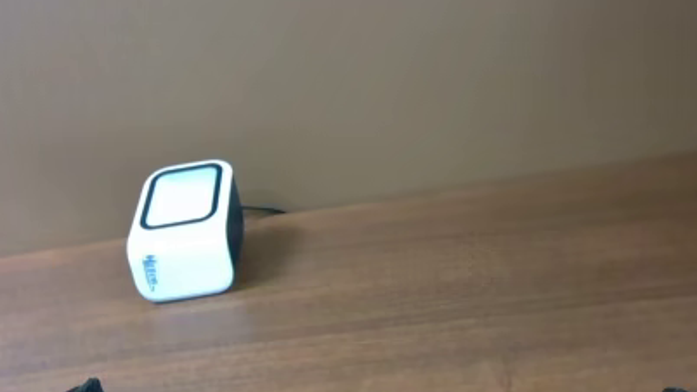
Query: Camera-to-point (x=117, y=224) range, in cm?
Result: About 66.0 centimeters.
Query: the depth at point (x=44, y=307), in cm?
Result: About 54.1 centimeters.
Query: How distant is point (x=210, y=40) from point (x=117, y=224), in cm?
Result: About 24.3 centimeters.
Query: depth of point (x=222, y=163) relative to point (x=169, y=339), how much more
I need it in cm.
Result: About 10.4 centimeters.
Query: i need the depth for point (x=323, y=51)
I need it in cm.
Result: About 57.5 centimeters.
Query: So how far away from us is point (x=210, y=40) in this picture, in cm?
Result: About 57.4 centimeters.
